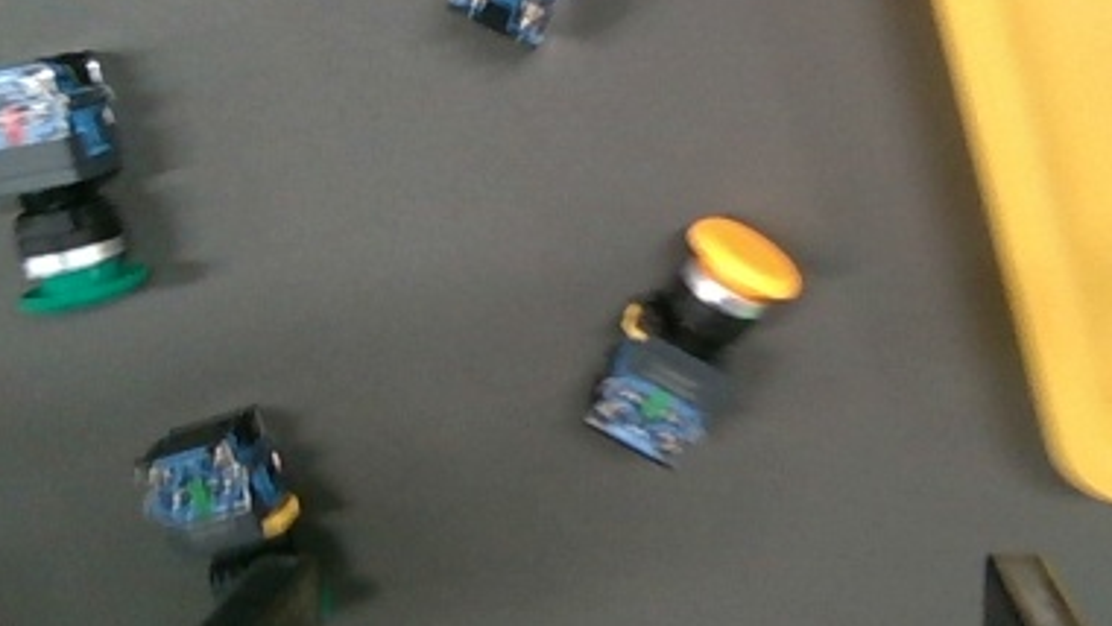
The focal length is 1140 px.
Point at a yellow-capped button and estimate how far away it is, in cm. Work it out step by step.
Location: (738, 258)
Edge pixels: (693, 223), (792, 297)
Apparent span = √((792 - 693)² + (297 - 223)²) = 124 px
Real span ≈ 3.8 cm
Depth = focal length × real span / apparent span = 1140 × 3.8 / 124 = 34.9 cm
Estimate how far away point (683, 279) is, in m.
0.353
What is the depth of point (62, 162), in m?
0.332
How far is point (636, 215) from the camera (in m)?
0.373
